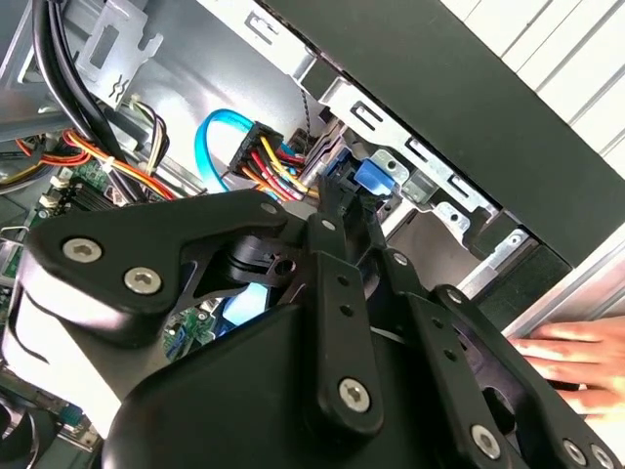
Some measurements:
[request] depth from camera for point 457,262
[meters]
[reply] 0.187
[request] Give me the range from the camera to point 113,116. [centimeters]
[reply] 29.9
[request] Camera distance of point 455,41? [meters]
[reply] 0.126
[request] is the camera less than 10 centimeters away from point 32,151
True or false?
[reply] false
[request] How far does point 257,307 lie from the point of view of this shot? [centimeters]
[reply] 18.3
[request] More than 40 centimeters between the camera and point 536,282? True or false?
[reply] false
